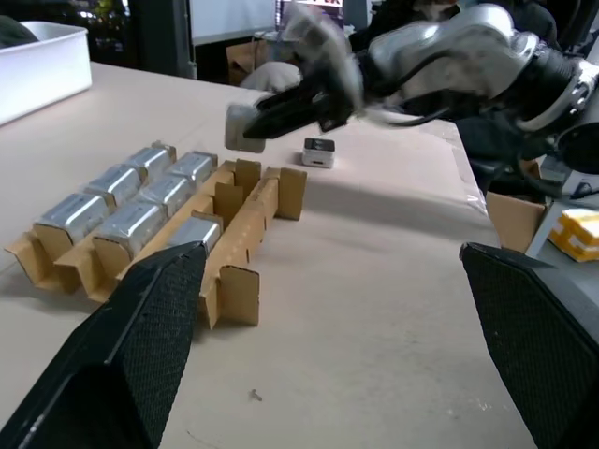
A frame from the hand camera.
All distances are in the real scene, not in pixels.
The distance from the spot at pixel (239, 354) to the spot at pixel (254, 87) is 658 millimetres.
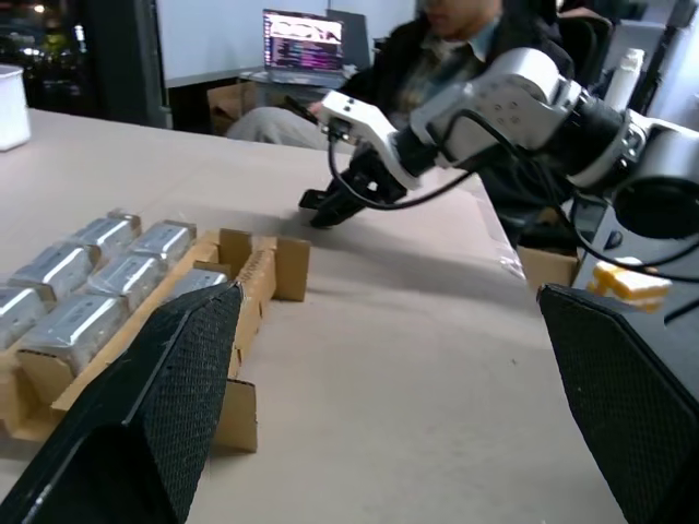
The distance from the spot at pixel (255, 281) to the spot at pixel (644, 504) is 243 millimetres.
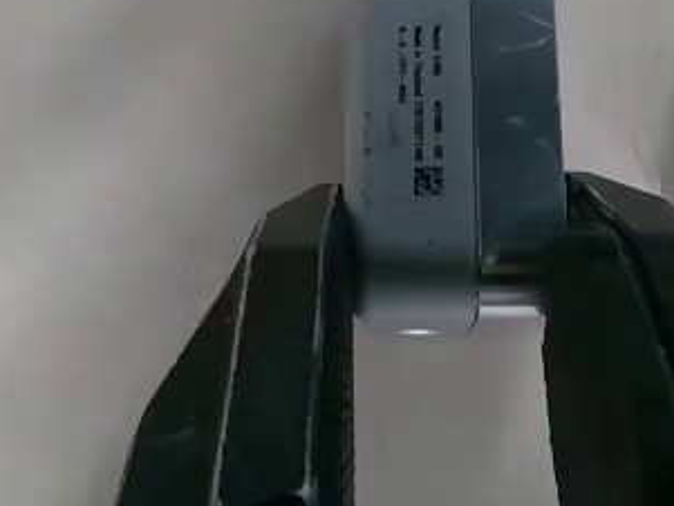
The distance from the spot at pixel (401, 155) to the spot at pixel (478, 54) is 14 millimetres.
